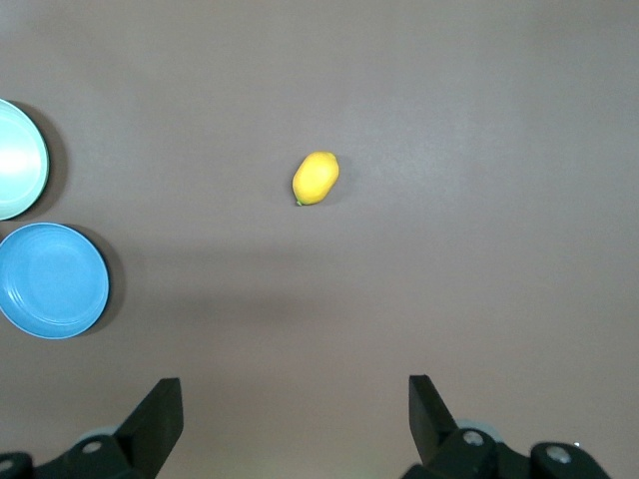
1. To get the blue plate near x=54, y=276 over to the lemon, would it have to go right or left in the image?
right
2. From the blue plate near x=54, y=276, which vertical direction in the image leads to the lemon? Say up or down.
up
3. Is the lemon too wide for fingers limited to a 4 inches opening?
no
